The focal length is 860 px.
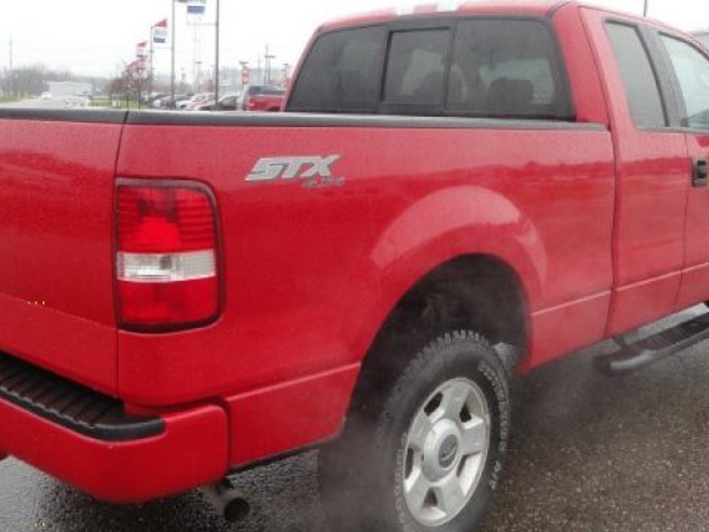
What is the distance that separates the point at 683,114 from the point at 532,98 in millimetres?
941

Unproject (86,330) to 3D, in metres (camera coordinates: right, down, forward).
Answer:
(-0.70, 0.17, 2.22)

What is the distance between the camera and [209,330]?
2.17 meters

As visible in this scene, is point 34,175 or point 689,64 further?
point 689,64

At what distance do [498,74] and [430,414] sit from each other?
1706mm

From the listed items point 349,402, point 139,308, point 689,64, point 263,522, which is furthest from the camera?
point 689,64

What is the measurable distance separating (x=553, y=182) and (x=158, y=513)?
1.91 m

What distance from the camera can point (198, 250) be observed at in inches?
83.0

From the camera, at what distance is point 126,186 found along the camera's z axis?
2.06 m

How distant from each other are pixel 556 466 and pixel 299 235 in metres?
2.01

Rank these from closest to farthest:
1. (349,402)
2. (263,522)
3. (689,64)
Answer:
(349,402)
(263,522)
(689,64)

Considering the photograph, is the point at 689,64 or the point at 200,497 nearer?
the point at 200,497

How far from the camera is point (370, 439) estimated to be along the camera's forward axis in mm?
2676

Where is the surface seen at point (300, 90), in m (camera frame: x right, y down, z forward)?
(-0.29, -0.96, 4.66)

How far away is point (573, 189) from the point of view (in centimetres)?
333

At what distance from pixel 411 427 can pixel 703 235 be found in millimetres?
2310

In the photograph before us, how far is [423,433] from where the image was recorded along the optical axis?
290 centimetres

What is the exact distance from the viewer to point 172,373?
213cm

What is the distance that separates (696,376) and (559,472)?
68.6 inches

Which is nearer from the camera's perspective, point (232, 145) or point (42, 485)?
point (232, 145)

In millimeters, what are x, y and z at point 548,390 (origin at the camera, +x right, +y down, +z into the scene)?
(1049, 672, 4736)

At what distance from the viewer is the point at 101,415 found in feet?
7.20

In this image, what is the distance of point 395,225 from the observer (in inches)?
101
